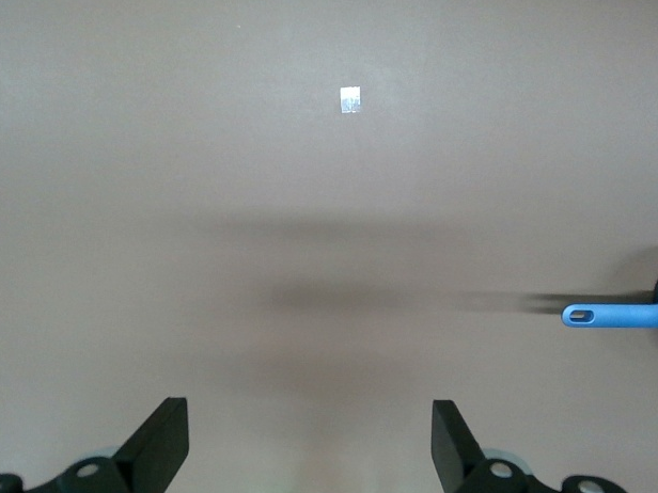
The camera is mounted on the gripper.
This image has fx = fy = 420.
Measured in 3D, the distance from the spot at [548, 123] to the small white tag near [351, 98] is 0.252 meters.
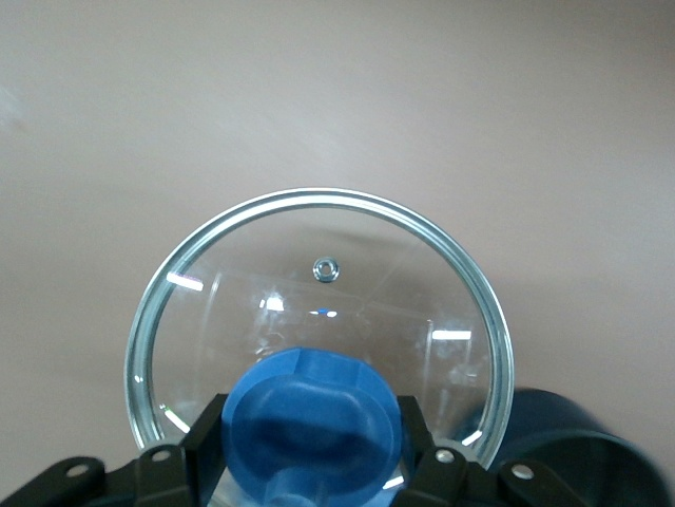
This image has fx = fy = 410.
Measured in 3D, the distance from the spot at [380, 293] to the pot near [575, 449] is 0.215 meters.
